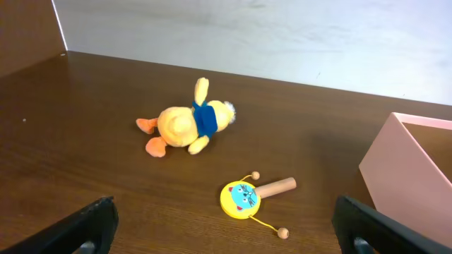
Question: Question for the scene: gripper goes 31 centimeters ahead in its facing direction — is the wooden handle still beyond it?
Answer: No

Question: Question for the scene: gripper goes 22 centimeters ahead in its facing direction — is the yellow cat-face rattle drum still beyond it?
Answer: No

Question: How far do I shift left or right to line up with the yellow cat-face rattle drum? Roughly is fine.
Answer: Right by 2 centimeters

